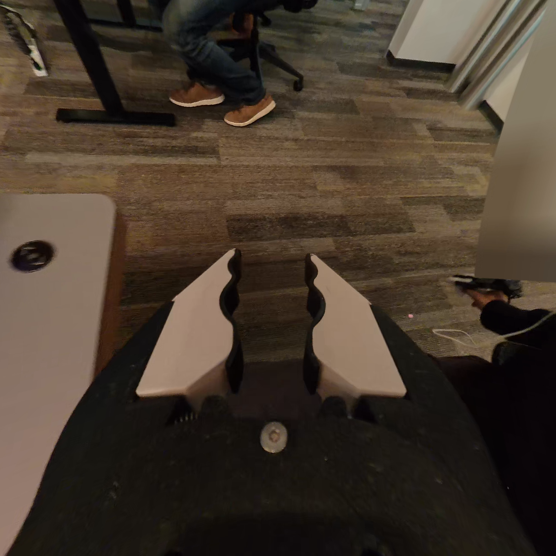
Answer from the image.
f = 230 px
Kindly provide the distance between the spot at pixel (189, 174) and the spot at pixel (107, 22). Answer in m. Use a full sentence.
The distance of the spot at pixel (189, 174) from the spot at pixel (107, 22) is about 1.48 meters.
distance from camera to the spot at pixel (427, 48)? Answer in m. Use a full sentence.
From the look of it, the spot at pixel (427, 48) is 1.94 meters from the camera.
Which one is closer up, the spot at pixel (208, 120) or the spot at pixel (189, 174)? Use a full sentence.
Checking the spot at pixel (208, 120) against the spot at pixel (189, 174), the one with less depth is the spot at pixel (189, 174).
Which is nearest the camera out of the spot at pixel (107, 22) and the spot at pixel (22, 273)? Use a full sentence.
Comparing how far the spot at pixel (107, 22) and the spot at pixel (22, 273) are from the camera, the nearer is the spot at pixel (22, 273).
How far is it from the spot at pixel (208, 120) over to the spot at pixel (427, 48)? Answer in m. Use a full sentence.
The real-world distance between the spot at pixel (208, 120) and the spot at pixel (427, 48) is approximately 2.00 meters.
